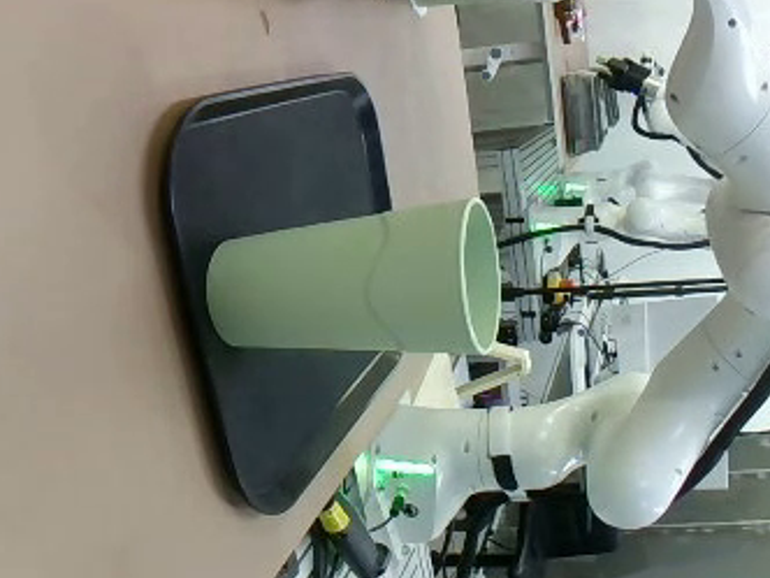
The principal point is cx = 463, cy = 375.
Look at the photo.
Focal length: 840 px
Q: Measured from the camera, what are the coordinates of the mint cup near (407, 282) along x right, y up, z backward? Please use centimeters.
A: (-3.1, 4.6, -41.7)
